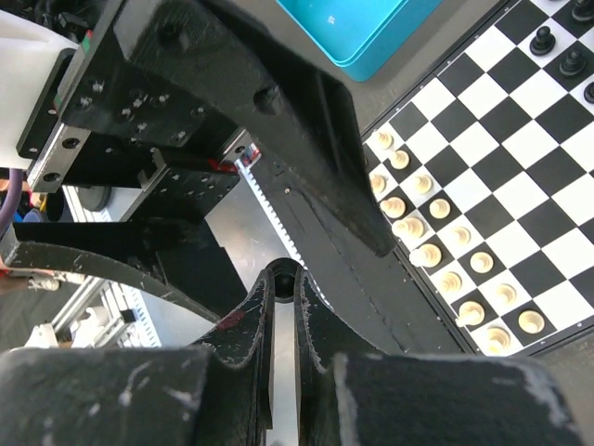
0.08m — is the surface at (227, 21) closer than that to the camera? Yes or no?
No.

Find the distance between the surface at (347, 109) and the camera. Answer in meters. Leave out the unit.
0.165

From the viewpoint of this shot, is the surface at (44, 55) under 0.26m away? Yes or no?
Yes.

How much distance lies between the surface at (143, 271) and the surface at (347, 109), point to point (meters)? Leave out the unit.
0.120

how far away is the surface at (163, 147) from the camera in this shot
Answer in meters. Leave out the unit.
0.168

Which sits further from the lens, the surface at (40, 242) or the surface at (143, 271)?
surface at (143, 271)

